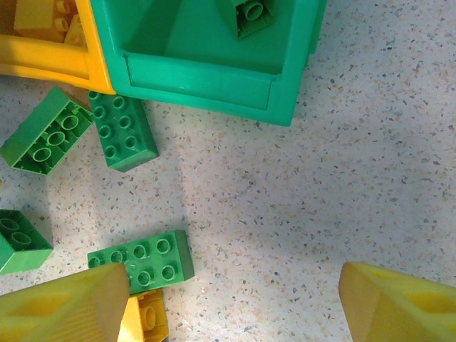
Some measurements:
If the green brick at column 24, row 249 is tapped gently on its left side as the camera sees it, so it shifts a bit, are the green lego at column 157, row 261 and the green brick at column 24, row 249 closer together or further apart afterwards? Return JSON. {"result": "closer together"}
If my eyes are on the green lego at column 157, row 261 and I'm where the camera is, should I glance left or right to spot the green brick at column 24, row 249? Return JSON. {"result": "left"}
